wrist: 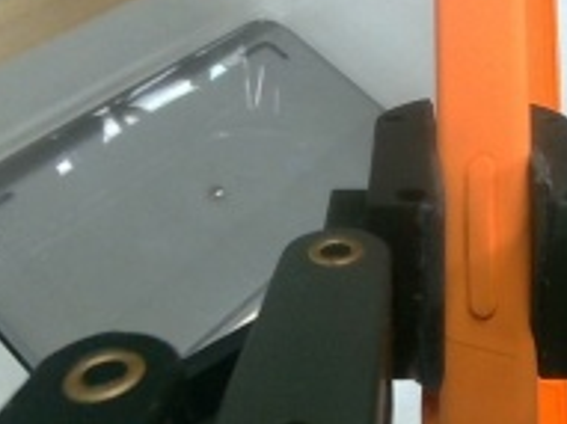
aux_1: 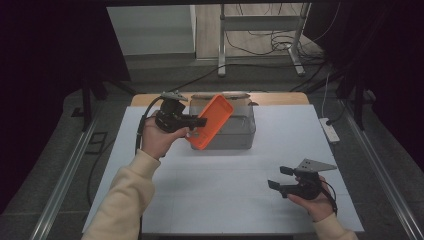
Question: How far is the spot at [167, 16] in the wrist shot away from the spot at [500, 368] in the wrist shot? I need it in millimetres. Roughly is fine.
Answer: My estimate is 369mm.

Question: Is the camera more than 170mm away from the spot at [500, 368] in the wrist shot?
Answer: No.

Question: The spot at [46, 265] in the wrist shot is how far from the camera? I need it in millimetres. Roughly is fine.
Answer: The camera is 325mm from the spot at [46, 265] in the wrist shot.

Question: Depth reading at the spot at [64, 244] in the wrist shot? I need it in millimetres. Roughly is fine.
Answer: Estimated at 331mm.

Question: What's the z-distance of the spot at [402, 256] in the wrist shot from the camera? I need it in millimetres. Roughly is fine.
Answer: The spot at [402, 256] in the wrist shot sits about 84mm away.

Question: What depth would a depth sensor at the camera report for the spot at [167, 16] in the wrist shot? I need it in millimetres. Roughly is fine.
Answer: Estimated at 410mm.

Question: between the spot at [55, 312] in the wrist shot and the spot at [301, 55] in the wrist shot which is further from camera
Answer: Probably the spot at [301, 55] in the wrist shot.

